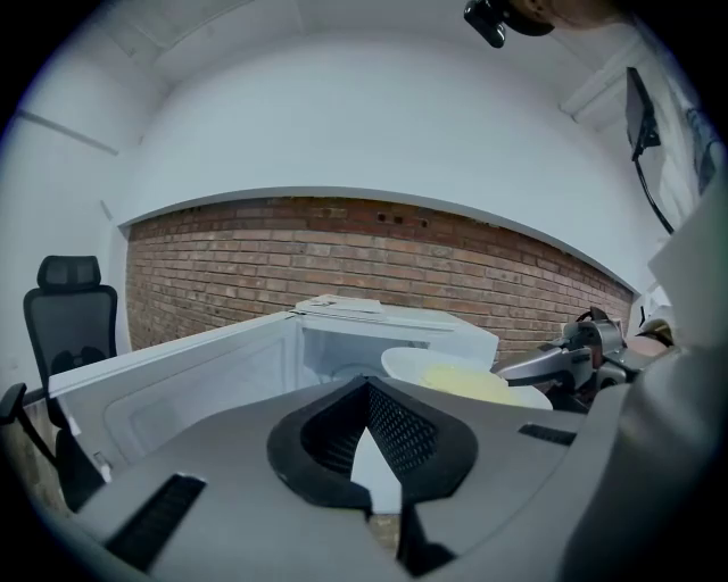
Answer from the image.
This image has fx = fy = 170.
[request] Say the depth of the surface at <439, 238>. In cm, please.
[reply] 72.9 centimetres
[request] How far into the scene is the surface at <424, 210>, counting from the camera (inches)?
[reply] 28.4 inches
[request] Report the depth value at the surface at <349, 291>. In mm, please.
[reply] 754 millimetres
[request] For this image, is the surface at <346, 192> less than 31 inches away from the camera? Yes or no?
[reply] yes
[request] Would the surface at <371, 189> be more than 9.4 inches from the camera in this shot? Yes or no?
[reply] yes
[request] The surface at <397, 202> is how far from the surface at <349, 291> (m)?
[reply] 0.459 metres
